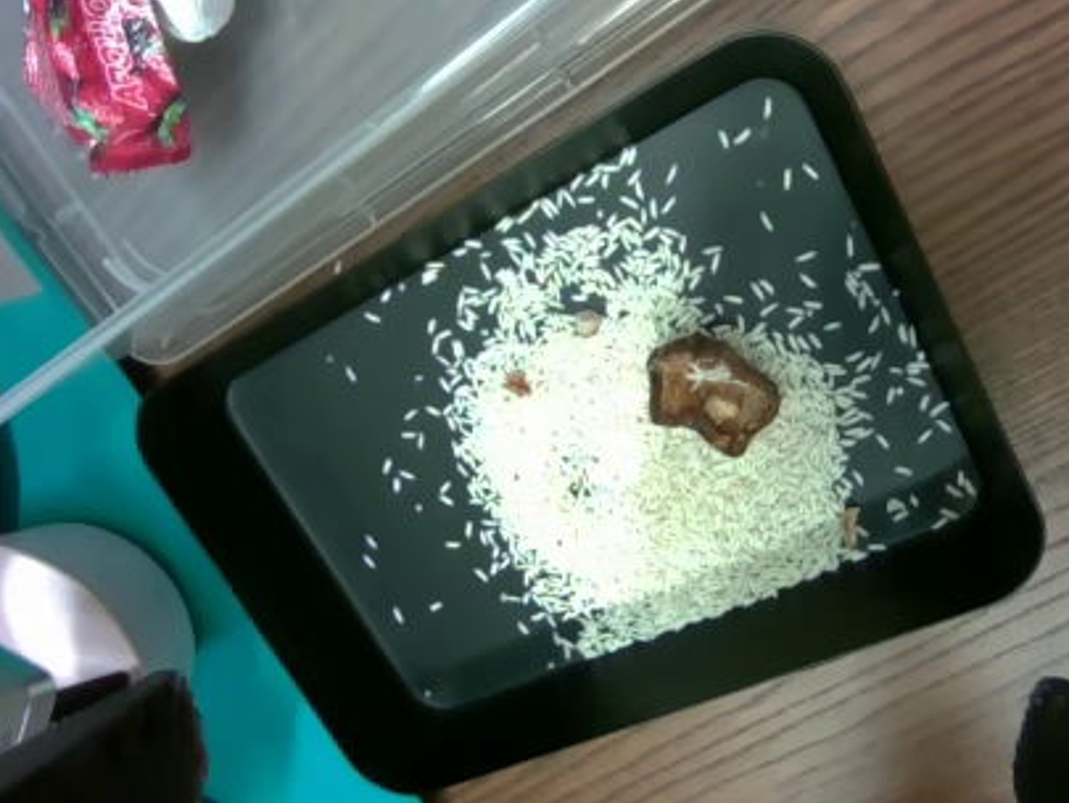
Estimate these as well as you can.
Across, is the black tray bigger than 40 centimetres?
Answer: nope
